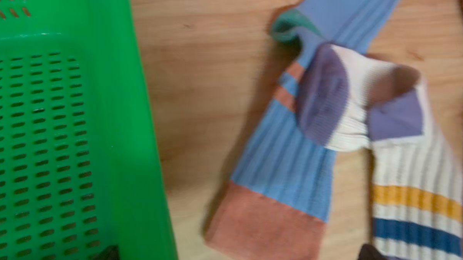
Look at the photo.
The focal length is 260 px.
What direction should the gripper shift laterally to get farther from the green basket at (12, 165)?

right

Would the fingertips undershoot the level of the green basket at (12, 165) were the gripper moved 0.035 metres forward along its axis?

yep

